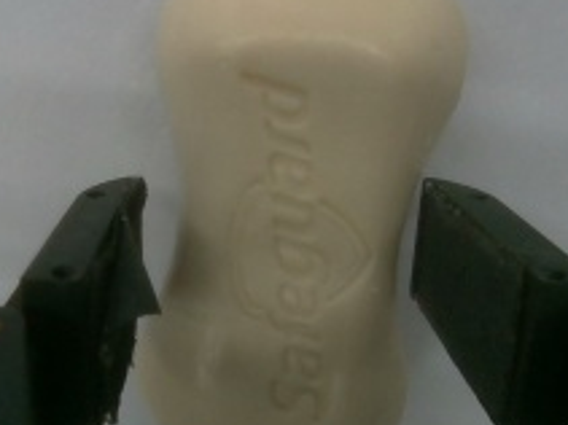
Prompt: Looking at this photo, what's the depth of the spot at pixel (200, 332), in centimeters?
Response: 9.1

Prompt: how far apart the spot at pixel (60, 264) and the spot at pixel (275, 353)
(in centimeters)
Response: 3.6

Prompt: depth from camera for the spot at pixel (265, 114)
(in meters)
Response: 0.083

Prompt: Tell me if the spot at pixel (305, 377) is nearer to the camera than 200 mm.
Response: yes

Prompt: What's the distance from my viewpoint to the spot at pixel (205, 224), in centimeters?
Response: 8.8

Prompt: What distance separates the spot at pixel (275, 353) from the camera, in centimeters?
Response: 9.0

